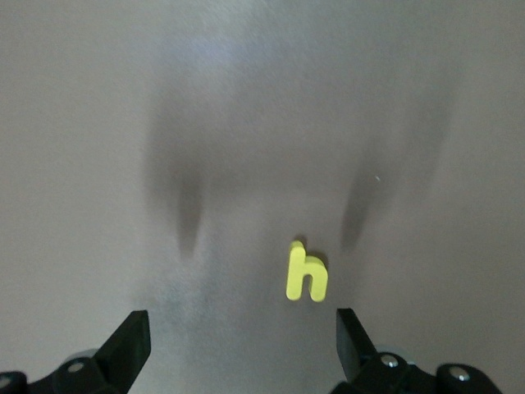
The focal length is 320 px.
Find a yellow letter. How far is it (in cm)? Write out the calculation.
Position in the image: (303, 264)
Opposite edges: (288, 270), (327, 273)
Size in pixels = sqrt((327 - 288)^2 + (273 - 270)^2) = 39 px
True size ≈ 2.2 cm
Distance from the camera = focal length * true size / size in pixels = 320 * 2.2 / 39 = 18.1 cm
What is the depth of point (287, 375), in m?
0.208
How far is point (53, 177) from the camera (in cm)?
17.1
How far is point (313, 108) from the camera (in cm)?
16.6
